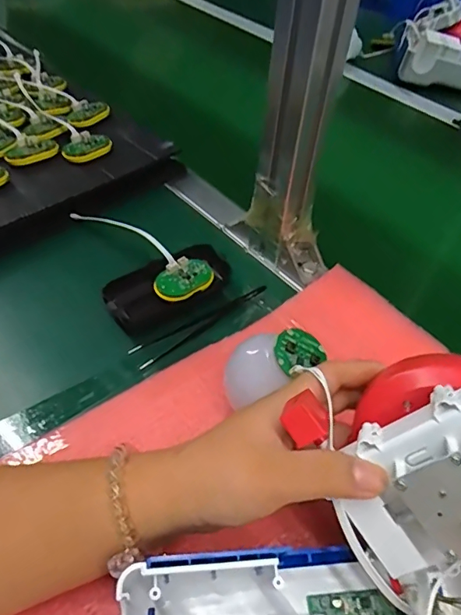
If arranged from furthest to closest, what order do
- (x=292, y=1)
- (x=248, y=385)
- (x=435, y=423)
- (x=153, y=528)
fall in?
1. (x=292, y=1)
2. (x=248, y=385)
3. (x=153, y=528)
4. (x=435, y=423)

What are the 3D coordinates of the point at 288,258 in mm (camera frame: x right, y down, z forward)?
(54, -46, 437)

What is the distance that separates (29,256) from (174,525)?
312 millimetres

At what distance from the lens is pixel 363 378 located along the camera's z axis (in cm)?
25.4

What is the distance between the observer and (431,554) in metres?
0.211

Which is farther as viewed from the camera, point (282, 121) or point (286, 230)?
point (286, 230)

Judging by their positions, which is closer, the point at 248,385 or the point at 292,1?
the point at 248,385

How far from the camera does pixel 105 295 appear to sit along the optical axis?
1.270 feet

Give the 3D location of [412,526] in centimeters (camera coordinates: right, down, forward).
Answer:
(8.2, 9.9, 21.2)

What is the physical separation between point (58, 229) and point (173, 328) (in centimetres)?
17.3

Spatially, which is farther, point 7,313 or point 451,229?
point 451,229

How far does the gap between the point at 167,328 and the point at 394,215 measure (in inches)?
20.44

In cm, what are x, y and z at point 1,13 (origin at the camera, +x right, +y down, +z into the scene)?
(-81.9, -105.3, 168.0)

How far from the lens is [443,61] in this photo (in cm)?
73.1

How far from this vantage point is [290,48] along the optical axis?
33.1 cm

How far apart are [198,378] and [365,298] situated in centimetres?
17.9

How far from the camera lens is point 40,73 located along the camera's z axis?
0.595 meters

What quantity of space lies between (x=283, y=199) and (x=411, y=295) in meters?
0.597

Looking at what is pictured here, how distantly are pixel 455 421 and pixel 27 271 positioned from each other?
0.379 metres

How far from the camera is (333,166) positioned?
77.7 centimetres

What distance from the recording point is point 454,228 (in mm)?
790

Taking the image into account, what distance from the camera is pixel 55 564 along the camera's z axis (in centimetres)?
22.4

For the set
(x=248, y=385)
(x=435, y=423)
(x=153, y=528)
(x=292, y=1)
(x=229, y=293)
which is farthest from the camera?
(x=229, y=293)
